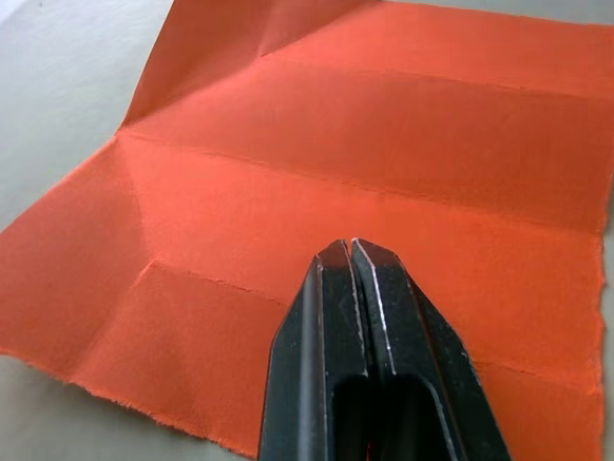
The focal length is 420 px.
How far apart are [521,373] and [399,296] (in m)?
0.041

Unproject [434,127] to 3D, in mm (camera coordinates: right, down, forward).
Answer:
(39, -32, 128)

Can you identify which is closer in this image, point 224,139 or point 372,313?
point 372,313

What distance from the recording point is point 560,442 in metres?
0.079

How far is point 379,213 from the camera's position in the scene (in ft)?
0.378

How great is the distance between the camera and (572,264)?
0.326ft

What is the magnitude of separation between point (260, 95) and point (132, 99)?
47 mm

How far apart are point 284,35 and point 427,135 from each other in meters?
0.072

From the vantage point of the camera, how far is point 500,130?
122mm

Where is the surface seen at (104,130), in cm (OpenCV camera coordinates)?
(-6.7, -3.3, 13.9)

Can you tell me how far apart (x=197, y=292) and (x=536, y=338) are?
0.080 meters

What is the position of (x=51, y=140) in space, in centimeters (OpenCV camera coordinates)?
(-8.7, -3.1, 14.2)

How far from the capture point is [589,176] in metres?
0.110

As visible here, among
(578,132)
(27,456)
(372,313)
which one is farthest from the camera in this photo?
(578,132)

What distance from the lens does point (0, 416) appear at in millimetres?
93

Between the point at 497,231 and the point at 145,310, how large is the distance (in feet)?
0.300

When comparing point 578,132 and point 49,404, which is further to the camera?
point 578,132

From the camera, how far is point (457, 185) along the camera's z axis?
11.7 centimetres

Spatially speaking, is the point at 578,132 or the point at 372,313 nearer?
the point at 372,313

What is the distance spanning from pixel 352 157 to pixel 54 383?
97mm

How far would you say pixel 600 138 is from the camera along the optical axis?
0.113 m

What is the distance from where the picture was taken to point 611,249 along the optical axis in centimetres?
9.8

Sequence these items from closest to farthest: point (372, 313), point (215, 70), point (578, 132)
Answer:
point (372, 313), point (578, 132), point (215, 70)
